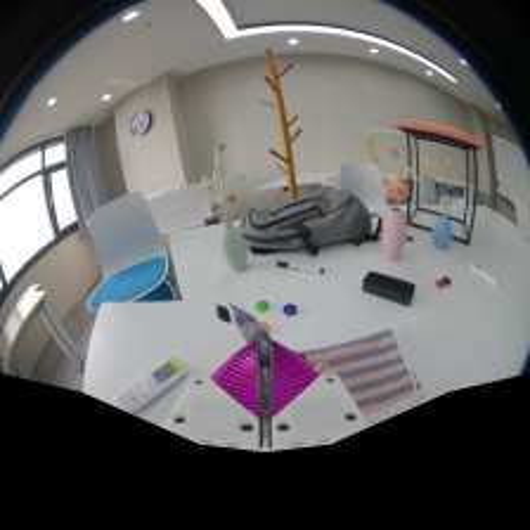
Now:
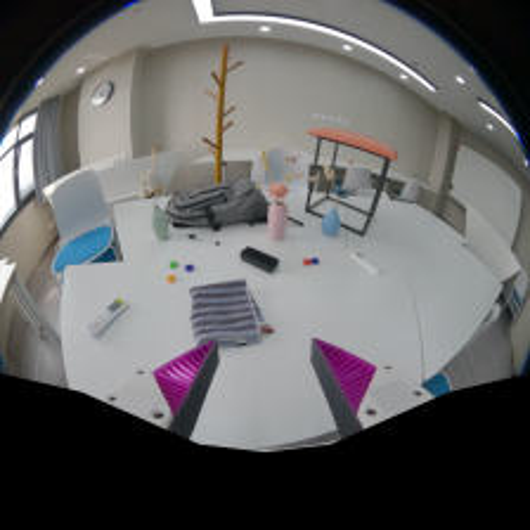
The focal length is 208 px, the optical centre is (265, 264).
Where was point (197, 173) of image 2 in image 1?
[261, 203]
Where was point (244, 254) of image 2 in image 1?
[368, 282]
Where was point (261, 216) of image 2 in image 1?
[367, 232]
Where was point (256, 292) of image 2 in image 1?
[400, 340]
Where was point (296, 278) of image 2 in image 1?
[437, 307]
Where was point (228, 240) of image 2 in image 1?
[333, 265]
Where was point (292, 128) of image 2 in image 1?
[350, 145]
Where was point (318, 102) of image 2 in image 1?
[368, 114]
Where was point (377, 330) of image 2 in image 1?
out of view
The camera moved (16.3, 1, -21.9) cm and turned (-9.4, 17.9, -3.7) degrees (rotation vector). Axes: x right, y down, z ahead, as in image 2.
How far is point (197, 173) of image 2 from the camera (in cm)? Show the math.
Match in image 1: (261, 203)
Lens distortion: too large to triangulate
Depth ≈ 266.1 cm
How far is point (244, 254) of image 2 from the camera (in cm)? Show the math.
Match in image 1: (368, 282)
Lens distortion: too large to triangulate
Depth ≈ 70.5 cm
